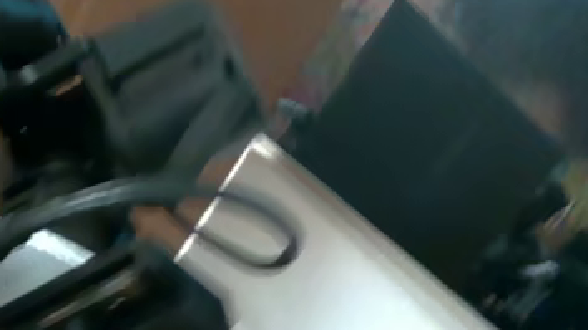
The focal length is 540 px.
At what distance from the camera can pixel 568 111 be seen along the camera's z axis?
3.86 meters

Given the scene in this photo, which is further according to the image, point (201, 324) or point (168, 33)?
point (168, 33)

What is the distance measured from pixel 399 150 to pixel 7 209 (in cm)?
104.1

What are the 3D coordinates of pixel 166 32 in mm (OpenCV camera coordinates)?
(-53, -55, 224)

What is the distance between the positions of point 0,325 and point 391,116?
105.1 cm

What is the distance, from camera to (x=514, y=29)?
361.7 centimetres

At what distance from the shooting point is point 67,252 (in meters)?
0.16

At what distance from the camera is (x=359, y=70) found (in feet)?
3.60

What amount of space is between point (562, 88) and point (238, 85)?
160.09 inches

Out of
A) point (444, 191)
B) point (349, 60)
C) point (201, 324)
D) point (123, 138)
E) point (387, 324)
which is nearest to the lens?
point (201, 324)

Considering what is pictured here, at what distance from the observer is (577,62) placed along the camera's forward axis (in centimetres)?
379.6

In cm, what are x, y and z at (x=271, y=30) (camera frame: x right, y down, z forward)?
(-4.4, -24.4, 101.1)

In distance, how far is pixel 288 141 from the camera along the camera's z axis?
44.50 inches

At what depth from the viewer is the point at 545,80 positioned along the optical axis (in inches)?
150.02

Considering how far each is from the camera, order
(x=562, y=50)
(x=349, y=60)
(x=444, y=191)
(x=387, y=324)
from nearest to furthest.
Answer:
1. (x=387, y=324)
2. (x=349, y=60)
3. (x=444, y=191)
4. (x=562, y=50)

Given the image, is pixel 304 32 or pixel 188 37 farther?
pixel 304 32

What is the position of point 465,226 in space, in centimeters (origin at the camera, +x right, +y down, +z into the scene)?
(42.0, 15.4, 136.9)

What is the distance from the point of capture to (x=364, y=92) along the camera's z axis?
1114 millimetres

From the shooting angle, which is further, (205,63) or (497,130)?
(497,130)

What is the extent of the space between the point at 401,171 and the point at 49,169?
104.3 centimetres

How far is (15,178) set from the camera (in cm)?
21.1

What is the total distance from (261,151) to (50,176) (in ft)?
2.96

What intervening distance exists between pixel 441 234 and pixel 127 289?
1.23 meters
